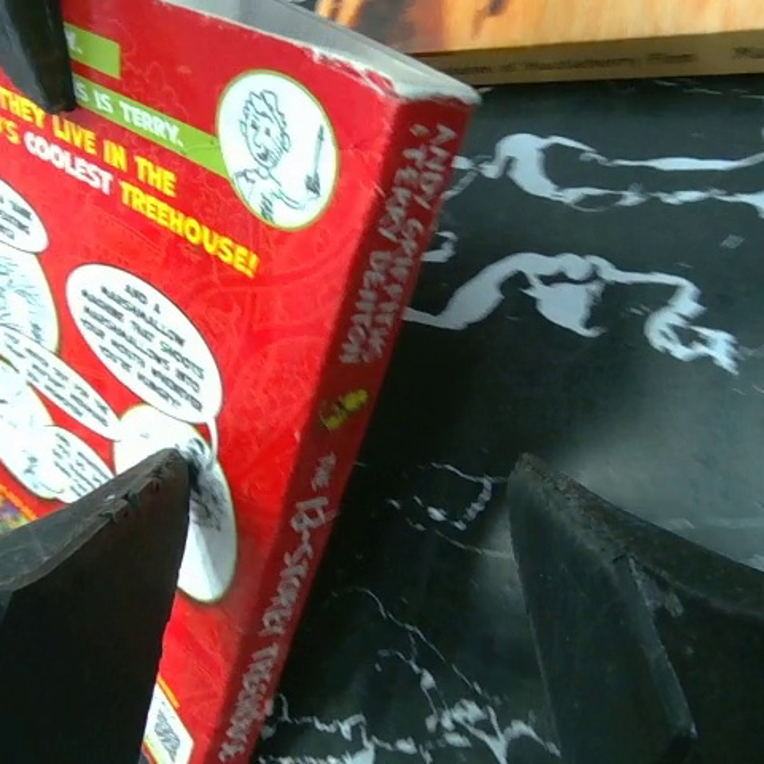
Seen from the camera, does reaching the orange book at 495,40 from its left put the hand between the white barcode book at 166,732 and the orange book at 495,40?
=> yes
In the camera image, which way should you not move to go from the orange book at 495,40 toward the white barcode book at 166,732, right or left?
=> right
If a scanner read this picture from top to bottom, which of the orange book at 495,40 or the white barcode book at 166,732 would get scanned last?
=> the white barcode book
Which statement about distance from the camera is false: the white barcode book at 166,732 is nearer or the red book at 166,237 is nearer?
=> the white barcode book is nearer
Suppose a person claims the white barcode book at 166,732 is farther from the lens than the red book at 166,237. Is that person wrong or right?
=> right
